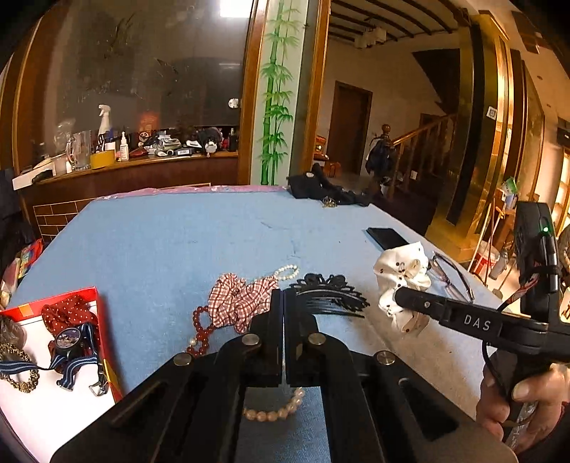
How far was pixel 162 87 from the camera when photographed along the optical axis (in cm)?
64.0

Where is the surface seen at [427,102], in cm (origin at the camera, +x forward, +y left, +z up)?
(357.8, -340.5, 322.1)

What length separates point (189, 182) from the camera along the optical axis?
2.413 feet

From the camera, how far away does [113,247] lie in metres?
0.316

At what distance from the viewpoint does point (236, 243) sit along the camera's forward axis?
37.9cm

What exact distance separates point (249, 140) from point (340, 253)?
0.581 metres

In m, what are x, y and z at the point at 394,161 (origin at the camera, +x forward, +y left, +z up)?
(2.583, -1.521, 1.060)

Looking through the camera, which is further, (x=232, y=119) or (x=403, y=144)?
(x=403, y=144)

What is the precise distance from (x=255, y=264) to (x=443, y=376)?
0.309 metres

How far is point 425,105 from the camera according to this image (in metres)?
3.671

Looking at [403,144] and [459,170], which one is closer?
[459,170]

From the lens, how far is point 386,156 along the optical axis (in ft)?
8.256

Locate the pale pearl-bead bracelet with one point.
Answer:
[274,413]

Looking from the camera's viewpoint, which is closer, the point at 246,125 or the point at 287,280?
the point at 287,280

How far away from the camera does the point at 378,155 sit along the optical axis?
2.532 metres

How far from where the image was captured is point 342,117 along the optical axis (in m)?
4.160

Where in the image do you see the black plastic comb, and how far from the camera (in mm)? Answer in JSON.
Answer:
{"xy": [330, 294], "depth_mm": 249}

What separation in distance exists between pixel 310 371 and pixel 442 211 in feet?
7.043

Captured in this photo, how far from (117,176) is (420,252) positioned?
2.917 ft
